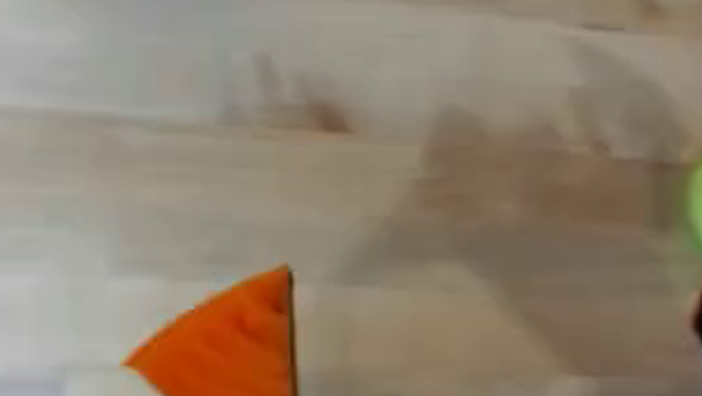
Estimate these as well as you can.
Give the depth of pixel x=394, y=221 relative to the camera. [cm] Roughly 48.6cm
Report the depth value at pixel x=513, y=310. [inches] Roughly 19.1in
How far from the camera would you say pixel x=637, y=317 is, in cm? Roughly 50.9cm
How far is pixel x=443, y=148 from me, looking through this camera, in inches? Roughly 20.4in
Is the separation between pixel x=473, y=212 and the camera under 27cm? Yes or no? No
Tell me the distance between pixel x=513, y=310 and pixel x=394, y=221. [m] Roughly 0.084m
